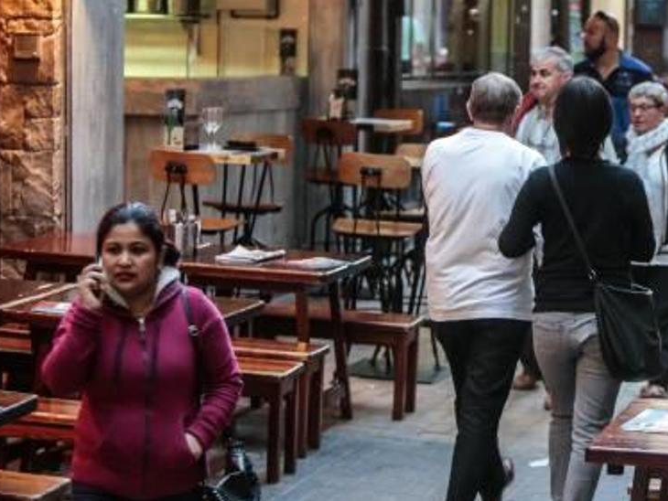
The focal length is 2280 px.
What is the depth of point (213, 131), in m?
14.562
